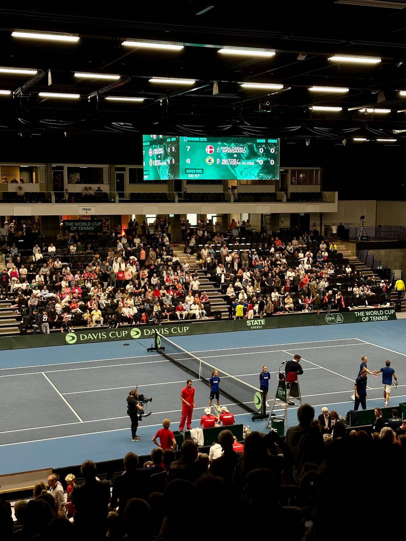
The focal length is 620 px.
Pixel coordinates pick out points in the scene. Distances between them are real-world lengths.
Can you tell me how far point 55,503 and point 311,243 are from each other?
1490 inches

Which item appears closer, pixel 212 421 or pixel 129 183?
pixel 212 421

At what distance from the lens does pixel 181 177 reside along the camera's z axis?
2972 cm

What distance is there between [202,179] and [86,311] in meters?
8.63

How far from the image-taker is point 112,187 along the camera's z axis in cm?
4159

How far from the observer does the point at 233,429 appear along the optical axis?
1499 cm

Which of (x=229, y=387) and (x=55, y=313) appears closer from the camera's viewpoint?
(x=229, y=387)

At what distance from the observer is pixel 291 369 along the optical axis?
1848 cm

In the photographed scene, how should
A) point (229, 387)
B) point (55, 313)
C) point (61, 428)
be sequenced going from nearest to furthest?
1. point (61, 428)
2. point (229, 387)
3. point (55, 313)

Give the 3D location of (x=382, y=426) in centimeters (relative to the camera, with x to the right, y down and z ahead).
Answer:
(355, 307, 1220)

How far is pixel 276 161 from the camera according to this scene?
32.6 metres

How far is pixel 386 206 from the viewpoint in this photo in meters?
48.8

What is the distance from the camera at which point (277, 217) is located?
153 feet

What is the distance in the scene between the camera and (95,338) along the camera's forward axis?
28.9 meters

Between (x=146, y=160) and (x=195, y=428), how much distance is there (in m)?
18.9

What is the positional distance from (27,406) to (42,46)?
11.3 m

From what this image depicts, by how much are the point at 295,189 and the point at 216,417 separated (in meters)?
32.7

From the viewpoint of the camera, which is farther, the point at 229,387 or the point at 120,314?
the point at 120,314

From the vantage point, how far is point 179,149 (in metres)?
29.6

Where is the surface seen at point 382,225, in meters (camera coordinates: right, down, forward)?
(14.27, -3.62, 49.22)

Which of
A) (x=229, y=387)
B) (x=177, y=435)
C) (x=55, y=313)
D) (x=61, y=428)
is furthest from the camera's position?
(x=55, y=313)

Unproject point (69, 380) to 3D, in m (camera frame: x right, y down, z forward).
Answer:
(-4.88, 4.03, 22.66)

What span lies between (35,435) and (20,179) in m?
25.9
